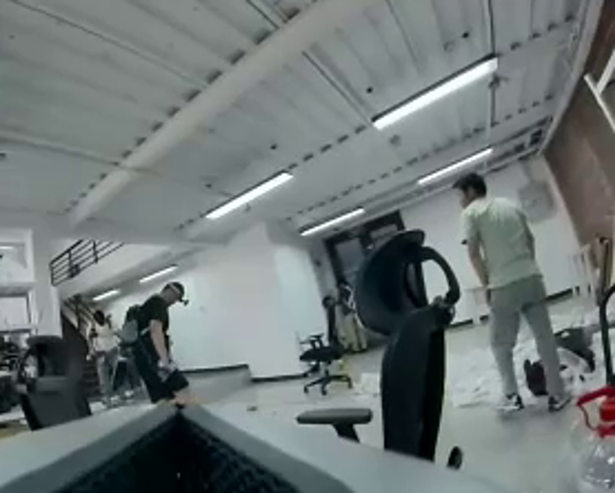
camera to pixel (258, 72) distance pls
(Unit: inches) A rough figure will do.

86 inches

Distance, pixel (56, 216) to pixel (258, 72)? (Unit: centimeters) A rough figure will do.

289 centimeters

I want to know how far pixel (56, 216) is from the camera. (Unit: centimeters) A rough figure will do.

314 centimeters

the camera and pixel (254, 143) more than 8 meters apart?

No

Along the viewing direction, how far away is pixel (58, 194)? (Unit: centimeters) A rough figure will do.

286 centimeters

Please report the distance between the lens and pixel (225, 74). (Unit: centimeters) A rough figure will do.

223 centimeters

